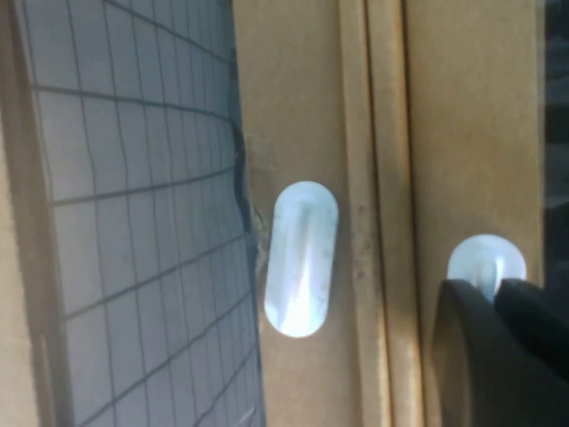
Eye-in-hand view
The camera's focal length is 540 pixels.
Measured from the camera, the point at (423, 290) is 13.1 cm away.
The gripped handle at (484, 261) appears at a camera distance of 12.2 cm.
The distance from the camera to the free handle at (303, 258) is 13.2 cm.
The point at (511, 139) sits 12.1 cm from the camera.
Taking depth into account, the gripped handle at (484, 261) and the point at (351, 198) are 3.3 cm apart.
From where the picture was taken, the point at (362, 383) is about 13.5 cm away.
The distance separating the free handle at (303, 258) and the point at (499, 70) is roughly 6.1 cm.
